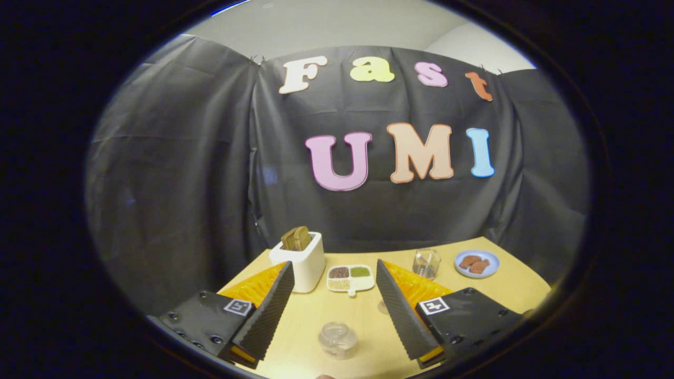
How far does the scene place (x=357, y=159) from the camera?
782 millimetres

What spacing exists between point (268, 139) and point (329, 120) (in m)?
0.325

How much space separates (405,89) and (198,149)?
1.050 meters

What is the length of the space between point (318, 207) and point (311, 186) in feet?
0.385

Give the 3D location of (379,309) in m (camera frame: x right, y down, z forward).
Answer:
(0.104, 0.354, 0.366)

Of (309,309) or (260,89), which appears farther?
(260,89)

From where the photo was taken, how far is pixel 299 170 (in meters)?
0.806

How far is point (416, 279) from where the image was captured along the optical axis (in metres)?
0.100

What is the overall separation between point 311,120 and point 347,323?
92.4cm

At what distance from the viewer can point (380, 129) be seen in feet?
2.464

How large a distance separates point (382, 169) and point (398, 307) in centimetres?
75.2

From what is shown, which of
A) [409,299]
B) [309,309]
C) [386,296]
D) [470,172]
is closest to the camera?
[409,299]

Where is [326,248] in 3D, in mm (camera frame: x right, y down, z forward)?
(-75, 309, 854)

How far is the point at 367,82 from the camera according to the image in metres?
0.713

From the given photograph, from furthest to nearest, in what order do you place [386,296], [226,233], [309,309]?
1. [226,233]
2. [309,309]
3. [386,296]

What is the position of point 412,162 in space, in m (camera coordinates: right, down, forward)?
(0.341, -0.185, 0.764)

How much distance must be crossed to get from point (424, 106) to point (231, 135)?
3.231 ft

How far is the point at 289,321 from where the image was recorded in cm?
31.5

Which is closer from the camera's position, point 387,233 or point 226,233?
point 226,233

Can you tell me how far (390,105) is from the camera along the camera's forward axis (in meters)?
0.727

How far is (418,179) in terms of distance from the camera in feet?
2.537

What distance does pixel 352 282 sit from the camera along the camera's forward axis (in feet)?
1.582

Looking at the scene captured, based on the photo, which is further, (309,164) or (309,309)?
(309,164)
